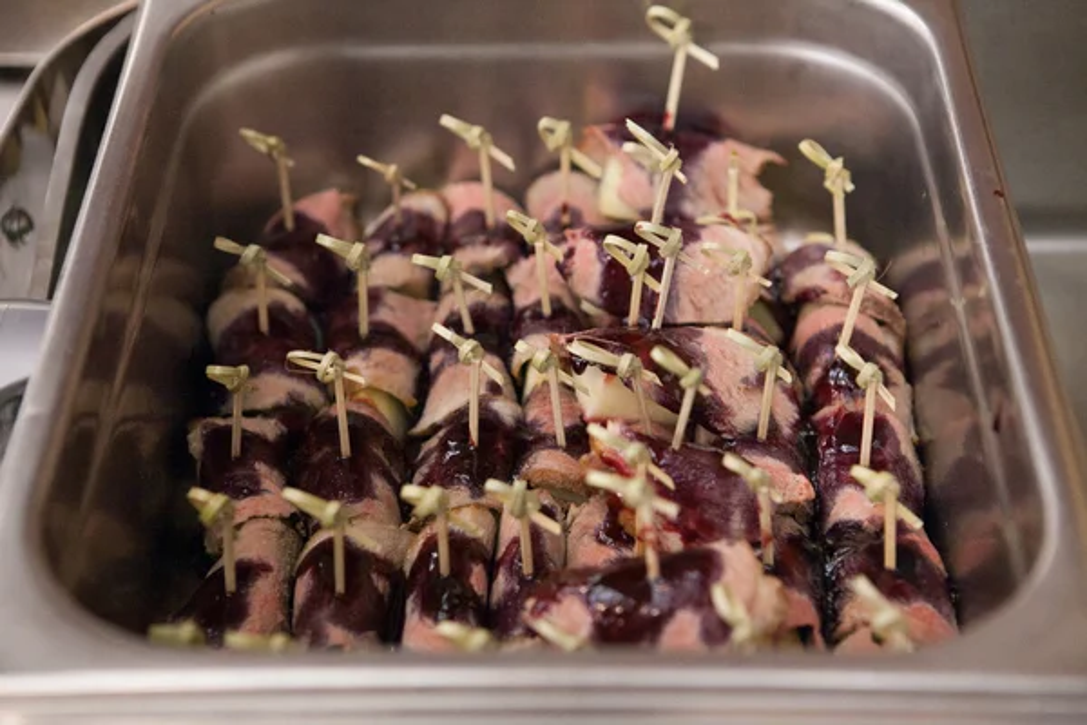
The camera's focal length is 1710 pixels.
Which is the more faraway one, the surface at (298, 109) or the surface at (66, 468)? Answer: Of the surface at (298, 109) and the surface at (66, 468), the more remote from the camera is the surface at (298, 109).
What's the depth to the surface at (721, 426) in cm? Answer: Judging by eye, the surface at (721, 426) is 57.7 cm from the camera.
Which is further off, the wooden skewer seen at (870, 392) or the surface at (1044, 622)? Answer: Of the wooden skewer seen at (870, 392) and the surface at (1044, 622), the more remote from the camera is the wooden skewer seen at (870, 392).
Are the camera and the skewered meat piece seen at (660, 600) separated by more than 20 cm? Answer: Yes.
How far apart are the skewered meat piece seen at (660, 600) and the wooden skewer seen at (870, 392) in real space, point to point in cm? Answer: From the skewered meat piece seen at (660, 600) to the wooden skewer seen at (870, 392) it is 11.3 cm.
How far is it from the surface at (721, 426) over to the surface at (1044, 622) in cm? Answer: Measured in 3D, the distance from the surface at (721, 426) to the surface at (1044, 622) is 14.2 cm.
